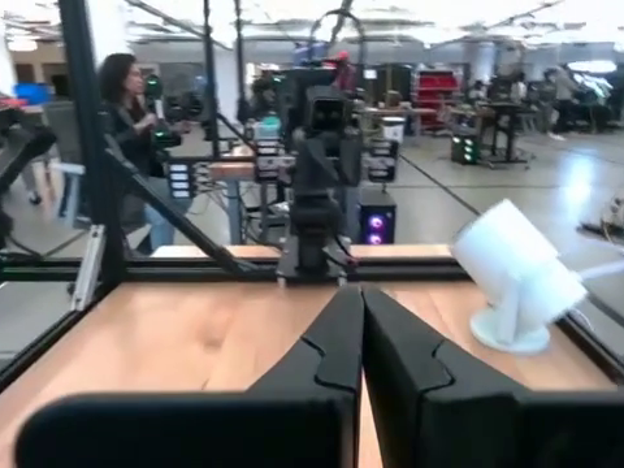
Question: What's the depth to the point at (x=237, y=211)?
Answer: Depth: 2014 mm.

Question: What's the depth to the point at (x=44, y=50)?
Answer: Depth: 4097 mm.

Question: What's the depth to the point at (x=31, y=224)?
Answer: Depth: 3703 mm.

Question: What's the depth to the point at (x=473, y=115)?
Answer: Depth: 5131 mm.

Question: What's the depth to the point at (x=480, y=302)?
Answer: Depth: 679 mm.

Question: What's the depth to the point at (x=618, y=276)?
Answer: Depth: 2753 mm.

